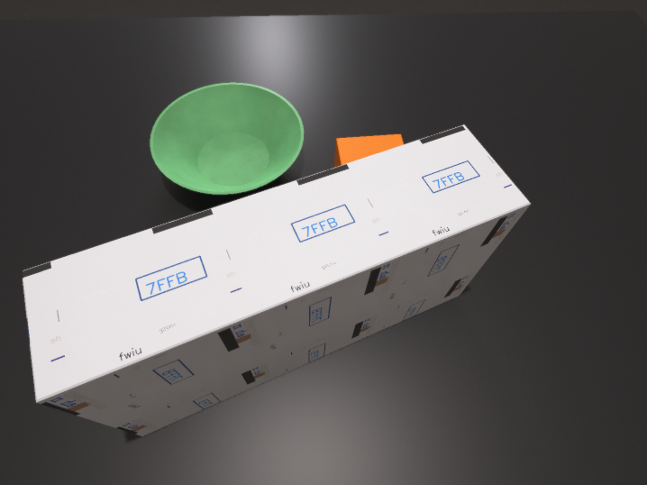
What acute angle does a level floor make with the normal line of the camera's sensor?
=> 60 deg
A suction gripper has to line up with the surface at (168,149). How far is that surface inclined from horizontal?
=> 47 deg
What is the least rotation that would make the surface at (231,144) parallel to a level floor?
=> 0 deg
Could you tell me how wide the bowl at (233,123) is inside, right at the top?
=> 13.2 centimetres
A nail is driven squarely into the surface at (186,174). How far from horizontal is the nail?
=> 45 deg
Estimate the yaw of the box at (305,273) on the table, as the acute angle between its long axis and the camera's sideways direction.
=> 24 deg
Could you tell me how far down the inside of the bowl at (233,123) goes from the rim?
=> 3.3 centimetres
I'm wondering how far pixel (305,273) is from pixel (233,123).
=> 26.8 centimetres
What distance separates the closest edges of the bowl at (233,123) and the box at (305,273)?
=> 7.4 centimetres
